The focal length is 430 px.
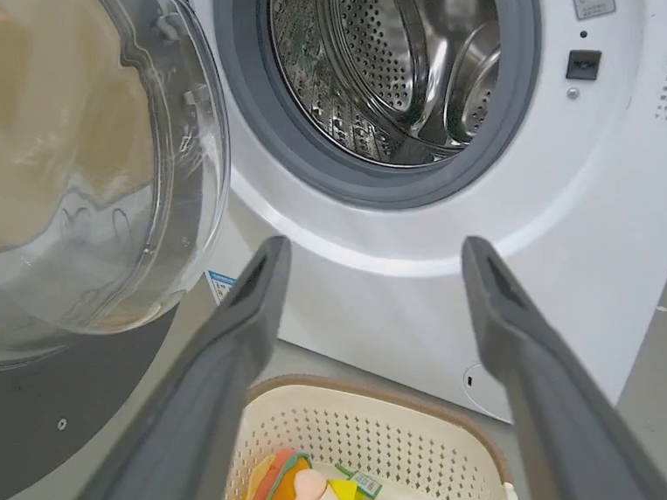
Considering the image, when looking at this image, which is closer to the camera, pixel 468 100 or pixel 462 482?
pixel 462 482

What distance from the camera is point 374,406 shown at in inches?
19.36

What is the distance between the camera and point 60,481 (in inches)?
23.87

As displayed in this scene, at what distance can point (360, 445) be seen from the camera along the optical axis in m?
0.532

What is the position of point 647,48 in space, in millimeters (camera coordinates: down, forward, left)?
(-136, 262, -212)

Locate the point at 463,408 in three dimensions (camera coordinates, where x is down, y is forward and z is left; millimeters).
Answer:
(224, 606, -185)

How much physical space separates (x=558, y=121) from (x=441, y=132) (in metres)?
0.468

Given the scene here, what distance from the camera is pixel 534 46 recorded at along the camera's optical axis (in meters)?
0.315

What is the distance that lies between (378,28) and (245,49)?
36.0 cm

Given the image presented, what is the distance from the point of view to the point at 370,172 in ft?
1.664

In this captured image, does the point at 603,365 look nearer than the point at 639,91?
No

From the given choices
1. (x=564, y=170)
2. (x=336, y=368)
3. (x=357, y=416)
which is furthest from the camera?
(x=336, y=368)

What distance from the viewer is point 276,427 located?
21.00 inches

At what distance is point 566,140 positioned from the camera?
0.341 m

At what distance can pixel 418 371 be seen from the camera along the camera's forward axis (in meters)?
0.591

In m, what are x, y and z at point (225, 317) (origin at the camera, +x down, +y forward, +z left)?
(0.013, 0.087, 0.021)

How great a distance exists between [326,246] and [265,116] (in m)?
0.175

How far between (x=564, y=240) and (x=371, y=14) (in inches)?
22.05

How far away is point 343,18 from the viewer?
0.758 meters

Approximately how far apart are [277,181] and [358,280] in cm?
16.1

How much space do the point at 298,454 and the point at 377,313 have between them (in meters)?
0.190

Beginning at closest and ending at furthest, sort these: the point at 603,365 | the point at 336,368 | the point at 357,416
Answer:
the point at 603,365 < the point at 357,416 < the point at 336,368
